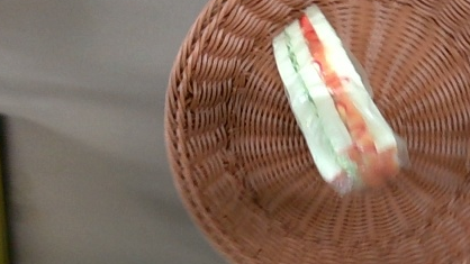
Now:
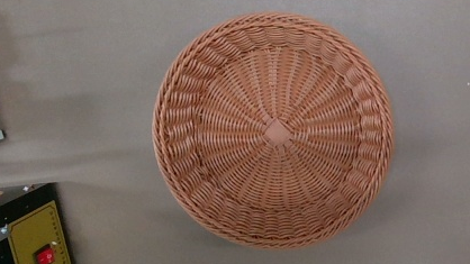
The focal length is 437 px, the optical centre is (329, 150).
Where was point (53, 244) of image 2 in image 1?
out of view
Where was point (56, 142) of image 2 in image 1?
[19, 55]
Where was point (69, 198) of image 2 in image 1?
[20, 141]
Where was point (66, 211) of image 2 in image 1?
[13, 160]
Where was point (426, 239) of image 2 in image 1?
out of view
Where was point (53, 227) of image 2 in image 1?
out of view
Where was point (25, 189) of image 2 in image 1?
out of view
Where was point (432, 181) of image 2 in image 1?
out of view
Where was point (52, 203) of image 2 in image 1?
out of view
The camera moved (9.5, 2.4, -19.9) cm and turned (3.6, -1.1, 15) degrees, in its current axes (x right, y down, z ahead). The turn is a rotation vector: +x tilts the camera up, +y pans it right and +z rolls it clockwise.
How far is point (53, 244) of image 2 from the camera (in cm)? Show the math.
Match in image 1: out of view, so can't triangulate
Estimated depth ≈ 57.3 cm
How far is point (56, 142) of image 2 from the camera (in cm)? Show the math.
Match in image 1: (19, 55)
Lens distortion: small
Without the rotation = (19, 55) rotated by (-3.6, 1.1, -15) degrees = (23, 165)
Shift in x = 23 − 56 = -33 px
Pixels from centre = 23 − 329 = -306 px
Depth = (focal length × move right − pixels from centre × move ahead) / shift = (437 × 9.5 − (-306) × (-19.9)) / (-33) = (4151.5 − 6089.4) / (-33) = -1937.9 / (-33) = 58.7 cm
